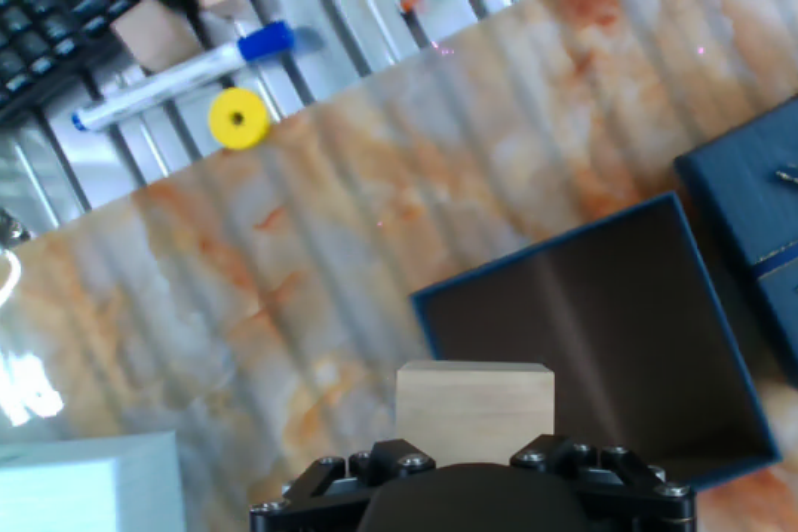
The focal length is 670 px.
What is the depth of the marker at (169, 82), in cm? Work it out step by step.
True size ≈ 14.4 cm
Endpoints: (74, 124), (291, 31)
Size in the image = √((291 - 74)² + (124 - 31)²) = 236 px
Distance from the camera = focal length · true size / size in the image = 670 · 14.4 / 236 = 40.9 cm
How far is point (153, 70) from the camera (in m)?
0.405
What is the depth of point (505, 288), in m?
0.408
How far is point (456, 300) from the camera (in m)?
0.410
